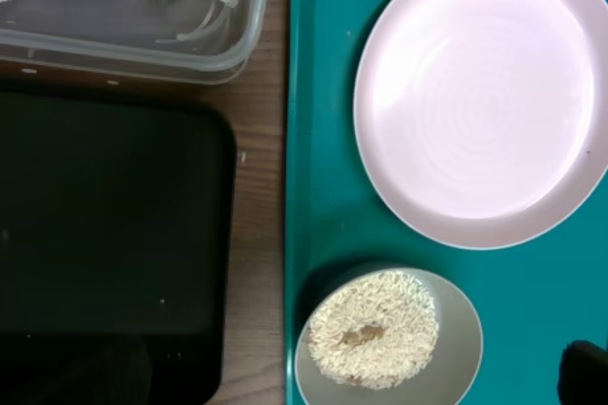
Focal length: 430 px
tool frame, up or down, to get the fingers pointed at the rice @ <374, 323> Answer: Down
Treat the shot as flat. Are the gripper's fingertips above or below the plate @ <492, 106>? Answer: Below
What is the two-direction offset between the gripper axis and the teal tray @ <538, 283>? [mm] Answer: 140 mm right, then 128 mm down
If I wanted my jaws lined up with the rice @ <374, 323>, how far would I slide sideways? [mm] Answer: 12 mm right
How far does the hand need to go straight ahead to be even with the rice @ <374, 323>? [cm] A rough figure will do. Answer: 16 cm
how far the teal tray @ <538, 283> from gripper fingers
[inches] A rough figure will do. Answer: 11 in
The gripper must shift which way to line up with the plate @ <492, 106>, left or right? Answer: Right
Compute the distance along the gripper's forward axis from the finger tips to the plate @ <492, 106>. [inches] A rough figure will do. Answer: 8 in
